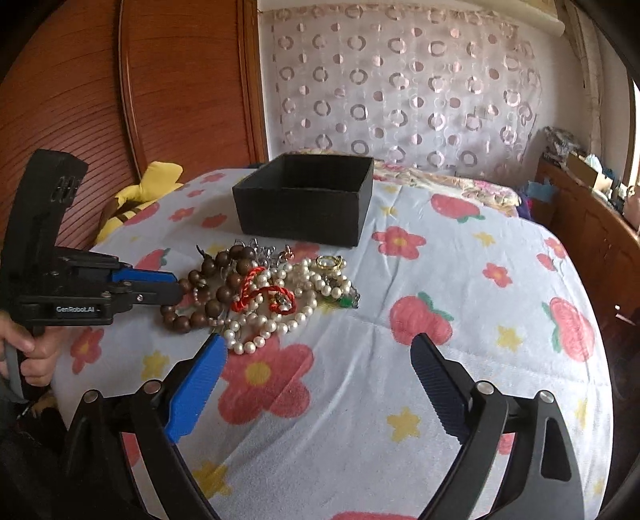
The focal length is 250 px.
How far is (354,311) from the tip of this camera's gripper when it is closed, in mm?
52

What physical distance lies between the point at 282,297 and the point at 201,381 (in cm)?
9.8

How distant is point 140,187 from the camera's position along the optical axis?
0.551 m

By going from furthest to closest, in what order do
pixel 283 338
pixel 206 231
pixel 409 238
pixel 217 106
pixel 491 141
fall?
pixel 491 141 → pixel 217 106 → pixel 206 231 → pixel 409 238 → pixel 283 338

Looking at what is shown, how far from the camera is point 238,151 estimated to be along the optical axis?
3.809ft

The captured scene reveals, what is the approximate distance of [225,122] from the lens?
994 millimetres

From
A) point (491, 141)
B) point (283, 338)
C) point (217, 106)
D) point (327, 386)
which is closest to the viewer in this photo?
point (327, 386)

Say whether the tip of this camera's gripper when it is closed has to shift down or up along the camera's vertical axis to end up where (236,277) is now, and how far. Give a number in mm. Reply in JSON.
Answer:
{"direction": "up", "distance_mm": 31}

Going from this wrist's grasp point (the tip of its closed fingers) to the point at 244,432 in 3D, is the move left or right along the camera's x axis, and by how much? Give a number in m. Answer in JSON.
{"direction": "left", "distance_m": 0.042}

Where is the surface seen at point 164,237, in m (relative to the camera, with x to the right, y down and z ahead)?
(-0.201, -0.043, 0.273)

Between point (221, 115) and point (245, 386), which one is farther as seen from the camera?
point (221, 115)

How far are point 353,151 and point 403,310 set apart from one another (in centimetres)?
205.8

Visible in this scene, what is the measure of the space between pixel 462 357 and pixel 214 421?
0.161 metres

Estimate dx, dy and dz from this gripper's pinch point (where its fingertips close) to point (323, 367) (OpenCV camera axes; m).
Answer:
(0.001, 0.023, 0.013)

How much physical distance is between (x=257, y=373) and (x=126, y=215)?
67.9cm

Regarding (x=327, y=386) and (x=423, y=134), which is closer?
(x=327, y=386)

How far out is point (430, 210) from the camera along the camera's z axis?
0.948 ft

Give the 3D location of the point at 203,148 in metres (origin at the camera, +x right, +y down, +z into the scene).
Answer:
(-0.526, -0.552, 0.937)

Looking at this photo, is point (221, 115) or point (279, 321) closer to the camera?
point (279, 321)

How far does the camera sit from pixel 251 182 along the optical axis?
251mm

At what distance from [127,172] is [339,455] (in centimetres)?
99.9

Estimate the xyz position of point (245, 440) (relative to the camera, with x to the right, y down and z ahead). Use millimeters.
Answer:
(-40, 93, 107)

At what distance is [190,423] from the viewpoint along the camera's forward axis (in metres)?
0.063

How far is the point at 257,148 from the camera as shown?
1287 millimetres

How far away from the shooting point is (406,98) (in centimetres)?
147.2

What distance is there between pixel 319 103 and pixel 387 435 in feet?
7.286

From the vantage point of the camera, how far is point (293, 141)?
2057 millimetres
